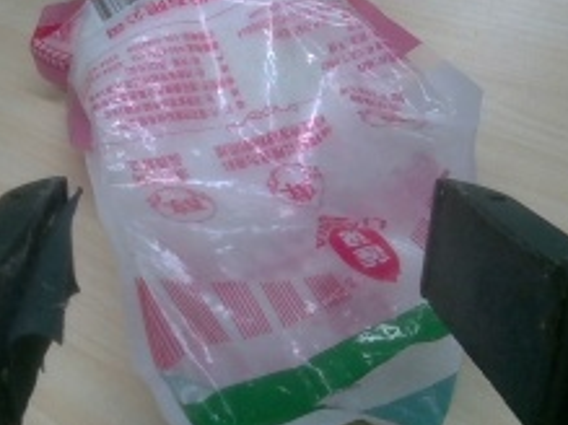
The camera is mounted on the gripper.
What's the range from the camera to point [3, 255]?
Point [3, 255] is at a depth of 6.9cm.
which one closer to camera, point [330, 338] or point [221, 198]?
Between point [221, 198] and point [330, 338], the nearer to the camera turns out to be point [330, 338].
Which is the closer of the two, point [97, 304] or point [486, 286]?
Of point [97, 304] and point [486, 286], the one in front from the camera's view is point [486, 286].
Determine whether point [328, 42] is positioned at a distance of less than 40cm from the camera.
Yes.
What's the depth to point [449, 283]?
Along the camera's viewing axis, point [449, 283] is 10.0cm out.
